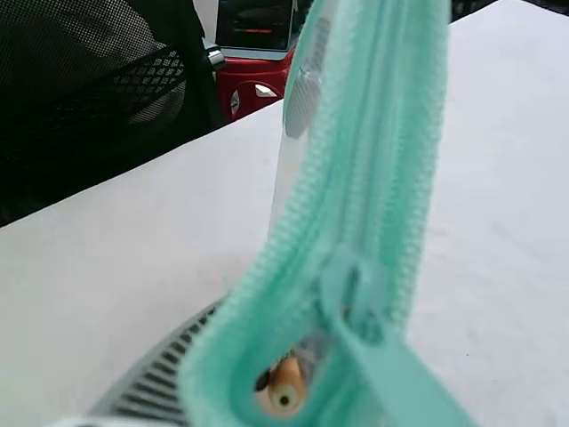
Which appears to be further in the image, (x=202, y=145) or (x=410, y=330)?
(x=202, y=145)

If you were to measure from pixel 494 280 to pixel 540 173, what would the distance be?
0.10 meters

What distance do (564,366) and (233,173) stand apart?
0.851ft

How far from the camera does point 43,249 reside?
329 millimetres

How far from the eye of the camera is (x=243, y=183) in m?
0.33

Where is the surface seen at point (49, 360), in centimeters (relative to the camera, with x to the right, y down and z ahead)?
(-15.9, 9.8, 27.1)

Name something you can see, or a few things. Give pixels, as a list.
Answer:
- orange pencil [285, 391]

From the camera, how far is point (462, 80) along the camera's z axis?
357mm

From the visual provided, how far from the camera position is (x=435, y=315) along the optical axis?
24.4 cm

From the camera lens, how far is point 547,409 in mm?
207

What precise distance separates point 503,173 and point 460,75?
0.383ft

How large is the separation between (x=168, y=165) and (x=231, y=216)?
8.9cm

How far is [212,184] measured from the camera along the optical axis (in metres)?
0.34

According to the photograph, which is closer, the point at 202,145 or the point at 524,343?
the point at 524,343

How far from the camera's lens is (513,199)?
0.917 feet

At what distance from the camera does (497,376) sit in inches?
8.64

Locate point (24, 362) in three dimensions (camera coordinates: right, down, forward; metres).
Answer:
(-0.178, 0.100, 0.274)
